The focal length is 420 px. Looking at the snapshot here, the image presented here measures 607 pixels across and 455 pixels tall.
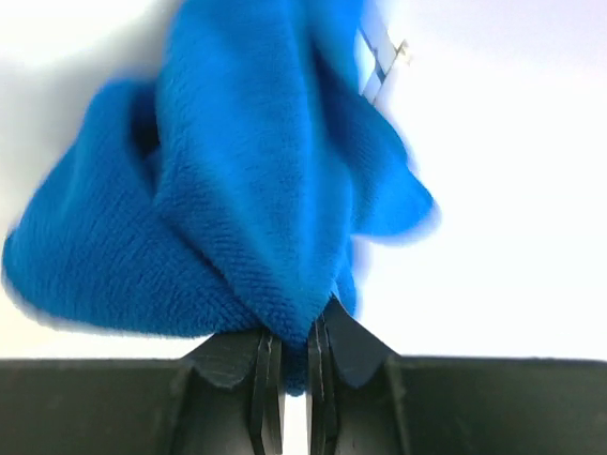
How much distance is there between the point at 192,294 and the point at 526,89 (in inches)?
12.48

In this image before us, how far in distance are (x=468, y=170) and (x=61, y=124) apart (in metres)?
0.290

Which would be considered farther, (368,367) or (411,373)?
(368,367)

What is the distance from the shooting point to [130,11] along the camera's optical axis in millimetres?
148

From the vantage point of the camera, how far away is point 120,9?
145 millimetres

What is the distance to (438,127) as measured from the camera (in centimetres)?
34.5

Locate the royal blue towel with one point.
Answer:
(245, 178)

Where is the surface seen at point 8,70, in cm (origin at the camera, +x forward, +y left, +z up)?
(12.5, 8.8, 4.7)

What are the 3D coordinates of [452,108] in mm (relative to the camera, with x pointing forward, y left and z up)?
(341, -120, 95)

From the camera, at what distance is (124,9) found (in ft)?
0.480

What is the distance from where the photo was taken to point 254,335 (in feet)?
0.300

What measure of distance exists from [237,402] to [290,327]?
0.053 m

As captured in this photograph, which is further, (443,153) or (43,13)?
(443,153)

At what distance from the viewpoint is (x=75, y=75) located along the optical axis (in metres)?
0.142

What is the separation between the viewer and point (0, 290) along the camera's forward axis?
6.08 inches

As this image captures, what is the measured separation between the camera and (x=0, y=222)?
0.142 metres

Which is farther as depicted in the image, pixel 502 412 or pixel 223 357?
pixel 223 357
